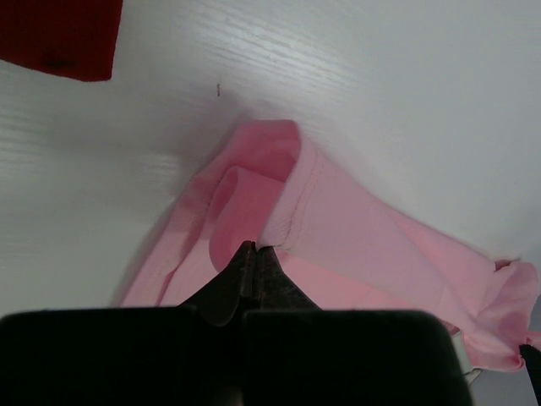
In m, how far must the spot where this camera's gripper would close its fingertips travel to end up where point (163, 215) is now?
0.067

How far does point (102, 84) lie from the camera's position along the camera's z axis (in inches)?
5.44

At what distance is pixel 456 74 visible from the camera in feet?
0.758

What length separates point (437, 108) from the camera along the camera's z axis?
241 millimetres

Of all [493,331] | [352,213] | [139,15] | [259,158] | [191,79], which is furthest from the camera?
[493,331]

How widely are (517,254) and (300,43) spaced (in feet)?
1.686

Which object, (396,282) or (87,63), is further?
(396,282)

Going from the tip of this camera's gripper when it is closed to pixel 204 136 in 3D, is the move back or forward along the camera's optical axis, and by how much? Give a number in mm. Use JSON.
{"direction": "forward", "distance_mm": 22}

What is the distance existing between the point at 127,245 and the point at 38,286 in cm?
4.9

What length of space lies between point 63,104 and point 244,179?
91mm

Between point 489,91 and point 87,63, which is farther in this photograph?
point 489,91

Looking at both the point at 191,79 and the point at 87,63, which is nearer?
the point at 87,63

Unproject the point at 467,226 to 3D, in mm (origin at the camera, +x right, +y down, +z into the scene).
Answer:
(219, 21, 368)

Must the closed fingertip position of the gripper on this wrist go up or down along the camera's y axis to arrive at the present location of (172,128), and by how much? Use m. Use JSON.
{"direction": "up", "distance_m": 0.055}

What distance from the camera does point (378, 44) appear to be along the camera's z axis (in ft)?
0.618

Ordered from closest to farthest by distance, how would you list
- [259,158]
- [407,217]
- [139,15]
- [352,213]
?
[139,15] < [259,158] < [352,213] < [407,217]

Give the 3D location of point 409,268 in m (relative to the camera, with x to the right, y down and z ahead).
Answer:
(0.135, 0.060, 0.325)

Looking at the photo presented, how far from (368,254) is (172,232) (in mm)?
173

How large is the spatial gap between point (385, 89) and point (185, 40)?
0.128m

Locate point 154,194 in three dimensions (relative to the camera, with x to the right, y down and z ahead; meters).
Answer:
(-0.063, -0.007, 0.176)

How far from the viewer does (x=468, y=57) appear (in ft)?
0.746

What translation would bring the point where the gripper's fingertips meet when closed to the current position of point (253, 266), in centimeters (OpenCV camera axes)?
(-0.1, 0.3, -4.1)

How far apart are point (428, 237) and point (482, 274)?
6.84 inches

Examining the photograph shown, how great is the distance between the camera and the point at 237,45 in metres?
0.155

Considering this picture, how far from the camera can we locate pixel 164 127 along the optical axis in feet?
0.524

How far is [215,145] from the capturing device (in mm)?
177

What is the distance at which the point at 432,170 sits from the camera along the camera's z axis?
10.99 inches
